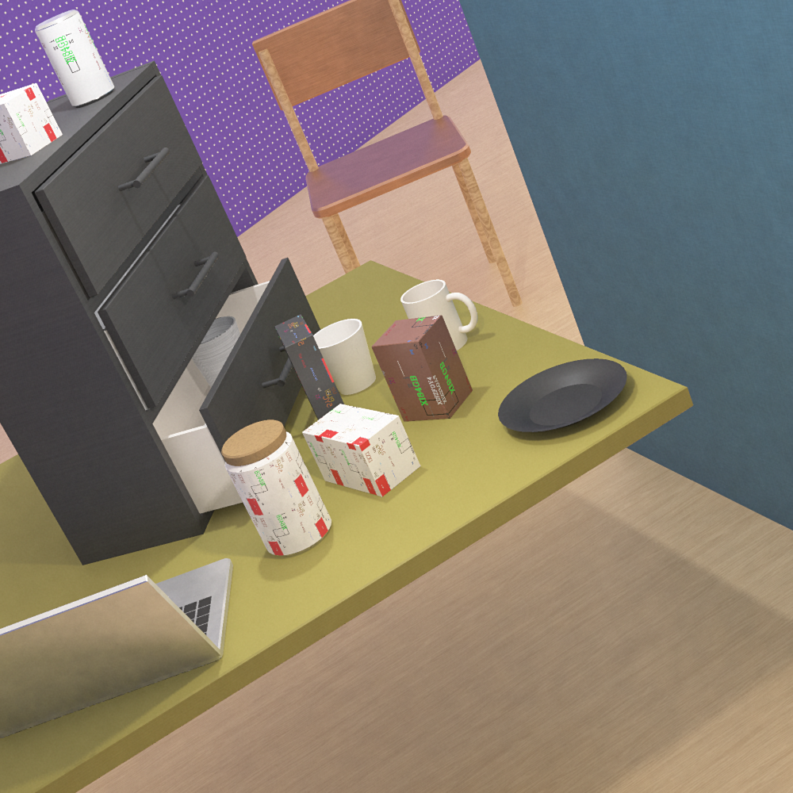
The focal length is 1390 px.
The direct distance between the plate at <562, 395> and the box at <309, 365> works out to 34 centimeters.
Point <9, 400> lies at a distance from the jar at <276, 488> of about 39 centimeters.
From the can at <74, 59> to point <283, 478> it is 70 centimeters.
Relative to the camera, the can at <74, 59> sits at a depth of 192 centimeters.
In the real scene, point <101, 614> and point <70, 346> are separated by 42 centimeters, point to point.
Of the two, the box at <309, 365> and point <101, 614>, the one nearest the camera is point <101, 614>.
